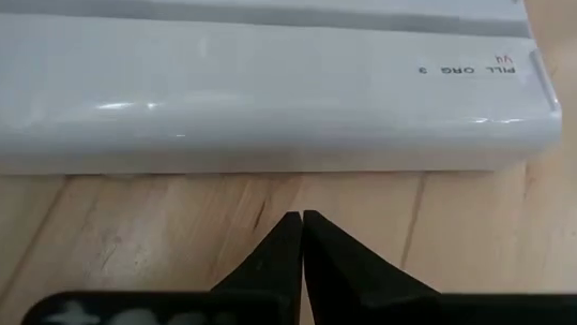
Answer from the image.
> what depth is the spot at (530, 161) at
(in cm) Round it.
14 cm
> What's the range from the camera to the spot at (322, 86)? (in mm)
97 mm
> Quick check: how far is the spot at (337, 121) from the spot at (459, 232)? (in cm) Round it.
6 cm
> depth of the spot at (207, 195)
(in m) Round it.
0.11 m
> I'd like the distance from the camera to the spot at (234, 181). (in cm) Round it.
11 cm
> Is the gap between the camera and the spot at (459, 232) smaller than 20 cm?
yes
